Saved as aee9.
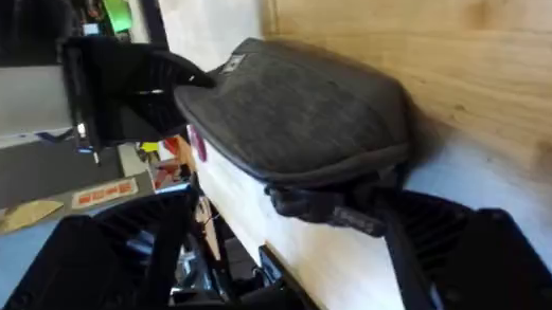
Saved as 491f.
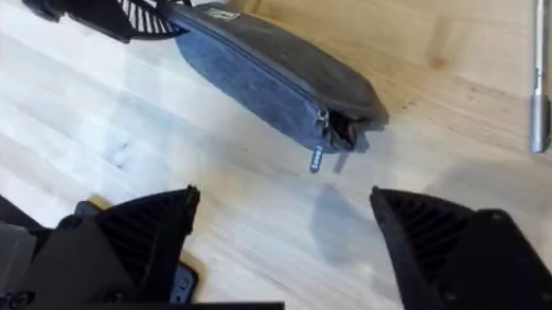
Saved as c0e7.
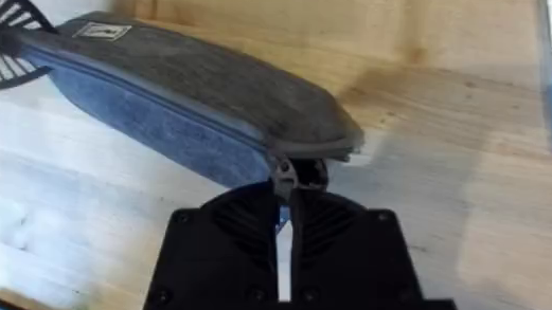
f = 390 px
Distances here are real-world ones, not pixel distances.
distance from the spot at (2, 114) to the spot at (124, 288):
7.7 inches.
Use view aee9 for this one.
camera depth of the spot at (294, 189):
7.8 inches.
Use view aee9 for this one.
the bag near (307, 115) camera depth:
8.7 inches.
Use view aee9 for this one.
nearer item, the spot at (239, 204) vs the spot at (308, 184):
The spot at (308, 184).
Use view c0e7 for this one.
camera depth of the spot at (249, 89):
8.7 inches.
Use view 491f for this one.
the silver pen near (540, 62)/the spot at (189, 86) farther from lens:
The spot at (189, 86).
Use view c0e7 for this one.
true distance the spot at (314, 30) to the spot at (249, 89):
3.2 inches.
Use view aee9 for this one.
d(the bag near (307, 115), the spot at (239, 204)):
18.1 inches.
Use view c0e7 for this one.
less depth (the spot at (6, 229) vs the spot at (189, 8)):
The spot at (189, 8).
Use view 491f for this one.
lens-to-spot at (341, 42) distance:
15.0 inches.
